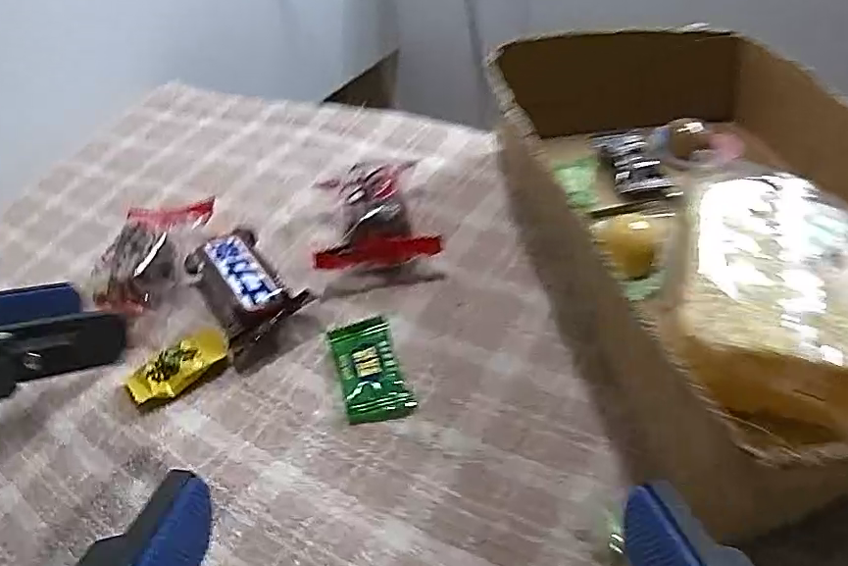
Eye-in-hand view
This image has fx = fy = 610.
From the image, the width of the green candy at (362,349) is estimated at 2.2 cm.
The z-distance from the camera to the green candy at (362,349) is 23.3 cm.
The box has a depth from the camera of 30.7 cm.
